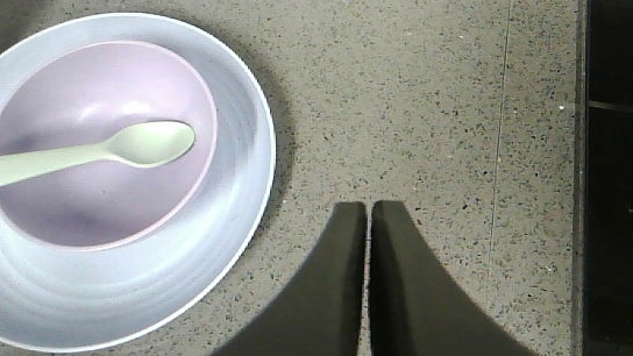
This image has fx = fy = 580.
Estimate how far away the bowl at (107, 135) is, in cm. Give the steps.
True size ~ 13.0 cm
Endpoints: (107, 42), (107, 247)
Size in pixels = 247 - 42 = 205 px
Distance = focal length * true size / size in pixels = 580 * 13.0 / 205 = 36.8 cm
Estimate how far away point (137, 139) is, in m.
0.39
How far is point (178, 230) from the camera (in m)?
0.37
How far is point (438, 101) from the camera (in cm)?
42.5
